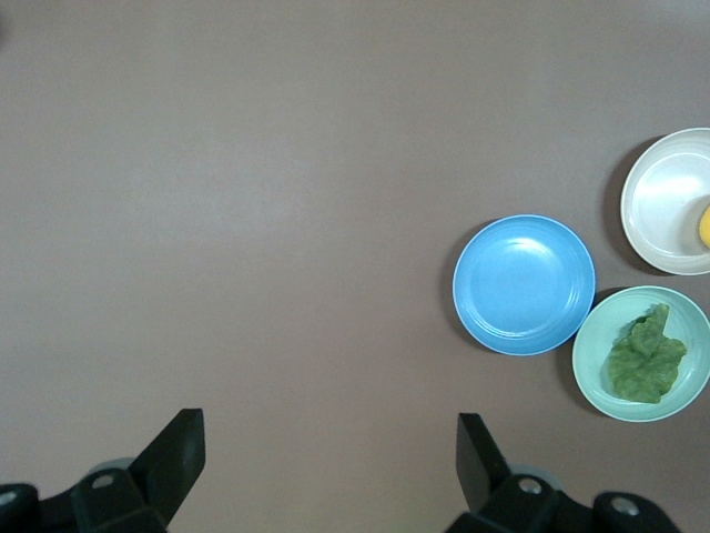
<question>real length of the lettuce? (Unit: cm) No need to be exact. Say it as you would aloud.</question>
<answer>Fourteen centimetres</answer>
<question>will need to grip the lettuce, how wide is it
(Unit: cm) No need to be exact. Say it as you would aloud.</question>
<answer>Nine centimetres</answer>
